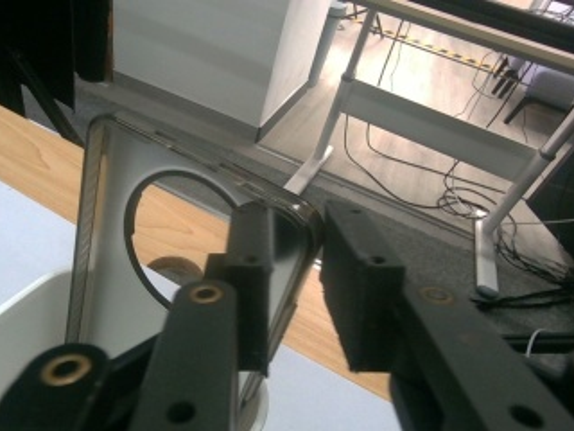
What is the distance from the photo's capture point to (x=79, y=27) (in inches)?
58.49

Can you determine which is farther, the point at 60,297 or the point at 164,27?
the point at 164,27

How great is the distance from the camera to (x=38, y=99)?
50.02 inches

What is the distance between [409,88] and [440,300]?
276.3 centimetres

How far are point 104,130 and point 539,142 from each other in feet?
9.369

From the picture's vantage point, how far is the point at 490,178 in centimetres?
202.1

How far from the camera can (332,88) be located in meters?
2.442

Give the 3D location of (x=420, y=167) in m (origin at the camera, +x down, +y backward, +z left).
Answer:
(-0.227, -1.912, -0.635)

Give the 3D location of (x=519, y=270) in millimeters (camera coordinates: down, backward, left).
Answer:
(204, -1510, -862)

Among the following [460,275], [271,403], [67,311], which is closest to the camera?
[67,311]

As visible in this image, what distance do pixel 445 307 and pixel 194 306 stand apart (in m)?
0.043

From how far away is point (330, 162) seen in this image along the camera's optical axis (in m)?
1.731

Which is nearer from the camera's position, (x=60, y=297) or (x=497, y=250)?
(x=60, y=297)

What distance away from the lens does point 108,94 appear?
5.543 ft

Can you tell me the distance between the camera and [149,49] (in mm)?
1623

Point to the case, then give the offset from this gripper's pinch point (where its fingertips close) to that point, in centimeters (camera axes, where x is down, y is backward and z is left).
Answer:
[104,250], offset (0.6, -1.7, 6.3)

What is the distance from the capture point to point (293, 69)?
1.812 m

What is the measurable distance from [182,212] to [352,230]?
0.965 feet
